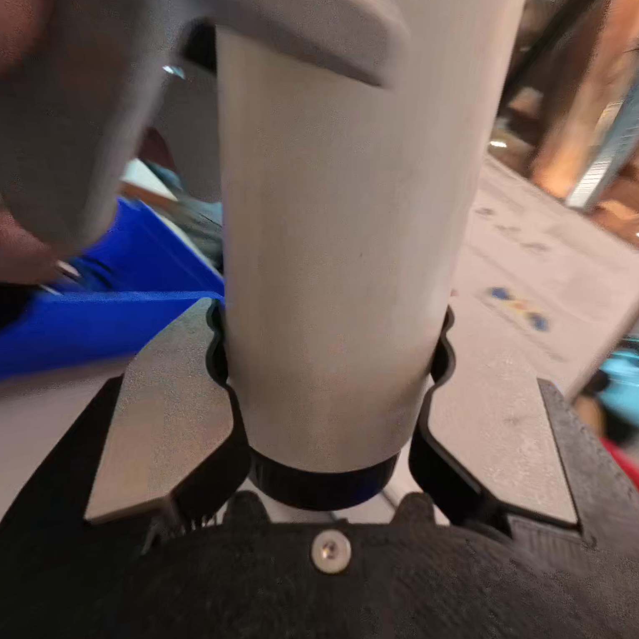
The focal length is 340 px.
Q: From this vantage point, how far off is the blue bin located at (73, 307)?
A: 27.1 centimeters
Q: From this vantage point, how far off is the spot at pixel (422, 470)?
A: 7.4 centimeters
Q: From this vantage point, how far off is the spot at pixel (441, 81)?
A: 6.0 centimeters
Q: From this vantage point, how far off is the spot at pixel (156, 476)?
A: 6.5 centimeters
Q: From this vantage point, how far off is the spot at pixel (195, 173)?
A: 14.0 centimeters
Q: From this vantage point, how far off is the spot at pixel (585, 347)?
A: 36.5 centimeters
